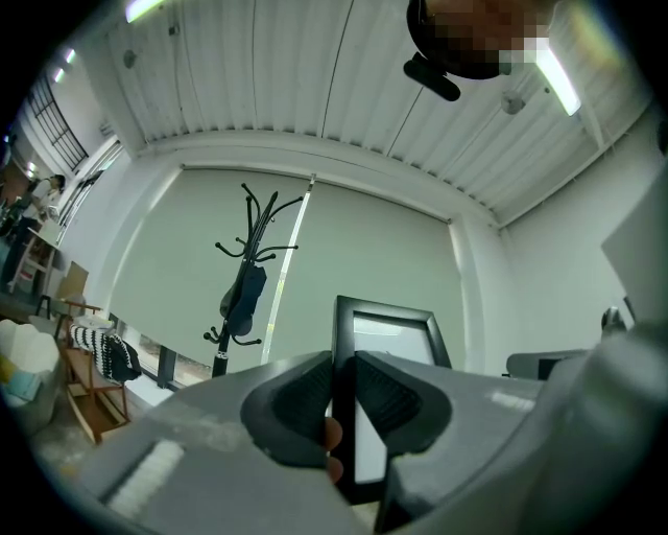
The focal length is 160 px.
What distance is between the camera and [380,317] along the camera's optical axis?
0.138 metres

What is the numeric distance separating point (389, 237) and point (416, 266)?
1.220 feet

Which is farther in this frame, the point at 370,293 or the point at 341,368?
the point at 370,293

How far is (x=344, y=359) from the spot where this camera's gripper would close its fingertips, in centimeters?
1.5

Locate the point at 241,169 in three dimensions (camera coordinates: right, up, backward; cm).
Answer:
(-104.3, 109.9, -138.0)

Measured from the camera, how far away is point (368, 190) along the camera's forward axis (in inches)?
60.89

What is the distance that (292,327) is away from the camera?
0.984 metres

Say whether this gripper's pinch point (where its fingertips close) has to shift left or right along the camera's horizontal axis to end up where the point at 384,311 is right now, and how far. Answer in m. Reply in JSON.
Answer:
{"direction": "right", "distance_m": 0.035}

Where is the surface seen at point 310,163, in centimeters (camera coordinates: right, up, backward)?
(-27.1, 107.9, -139.0)

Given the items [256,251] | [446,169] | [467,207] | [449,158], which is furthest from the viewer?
[467,207]

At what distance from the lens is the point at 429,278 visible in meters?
1.345

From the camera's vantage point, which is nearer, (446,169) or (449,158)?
(449,158)

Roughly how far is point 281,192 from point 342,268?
94.0 centimetres

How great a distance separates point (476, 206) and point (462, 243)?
0.695 metres

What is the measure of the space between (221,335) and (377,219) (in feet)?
4.835

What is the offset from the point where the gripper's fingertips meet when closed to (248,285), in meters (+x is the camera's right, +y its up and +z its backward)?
(-0.328, -0.002, -0.412)

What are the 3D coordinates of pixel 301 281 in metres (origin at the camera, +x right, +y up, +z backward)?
(-0.261, -0.080, -1.105)

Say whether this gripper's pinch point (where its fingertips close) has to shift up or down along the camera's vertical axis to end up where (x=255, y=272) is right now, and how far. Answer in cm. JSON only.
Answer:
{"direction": "up", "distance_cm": 4.7}

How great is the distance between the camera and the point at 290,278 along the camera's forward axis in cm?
109.9

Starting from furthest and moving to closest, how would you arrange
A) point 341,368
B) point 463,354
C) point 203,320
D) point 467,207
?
point 467,207
point 463,354
point 203,320
point 341,368

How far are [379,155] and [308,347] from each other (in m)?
1.912

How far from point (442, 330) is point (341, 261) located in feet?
3.511

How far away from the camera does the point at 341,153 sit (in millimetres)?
1331

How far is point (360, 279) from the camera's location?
3.945 feet

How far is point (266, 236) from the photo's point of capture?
1.178 meters

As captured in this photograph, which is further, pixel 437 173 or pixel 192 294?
pixel 437 173

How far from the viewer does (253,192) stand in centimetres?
130.5
